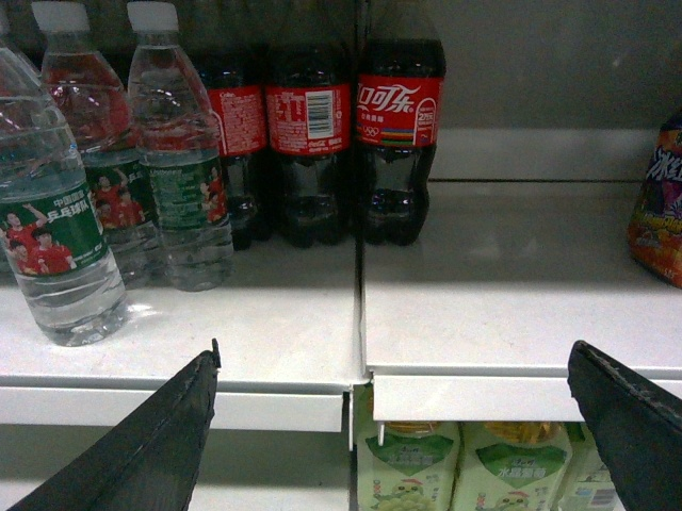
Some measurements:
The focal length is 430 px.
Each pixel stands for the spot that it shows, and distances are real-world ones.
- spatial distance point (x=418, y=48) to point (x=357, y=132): 0.088 metres
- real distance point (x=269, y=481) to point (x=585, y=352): 0.490 metres
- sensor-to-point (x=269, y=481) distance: 0.498 metres
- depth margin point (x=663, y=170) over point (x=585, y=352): 0.277 metres
